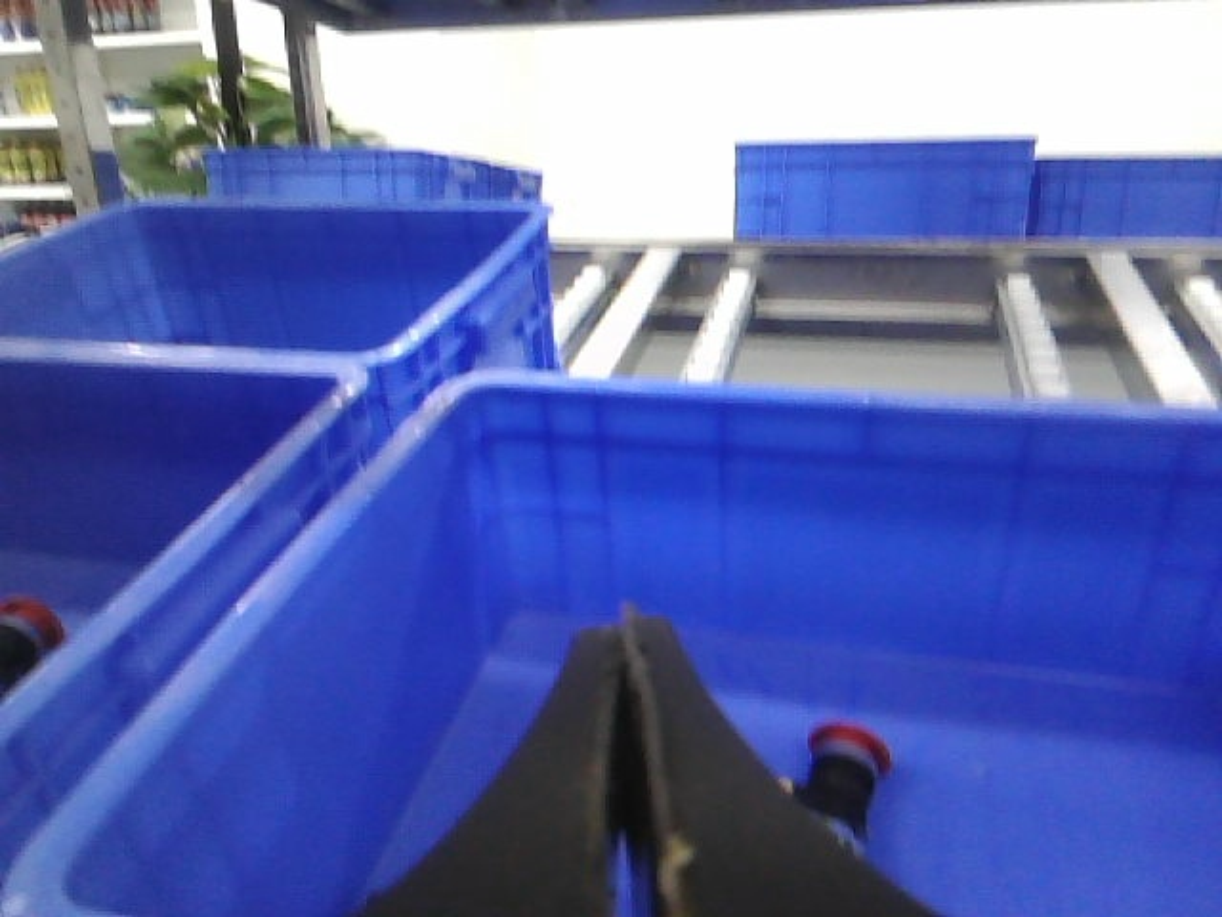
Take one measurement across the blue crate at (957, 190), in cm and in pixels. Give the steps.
Actual span ≈ 41.9 cm
Edge pixels: (736, 189), (1028, 189)
Span in pixels = 1028 - 736 = 292 px
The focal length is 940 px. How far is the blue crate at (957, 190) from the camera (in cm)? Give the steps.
Distance = focal length · actual span / span in pixels = 940 · 41.9 / 292 = 134.9 cm
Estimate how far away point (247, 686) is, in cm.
32.5
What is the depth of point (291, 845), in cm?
35.5
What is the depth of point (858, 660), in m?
0.516
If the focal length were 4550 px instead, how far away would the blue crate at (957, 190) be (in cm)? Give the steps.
Distance = focal length · actual span / span in pixels = 4550 · 41.9 / 292 = 652.9 cm
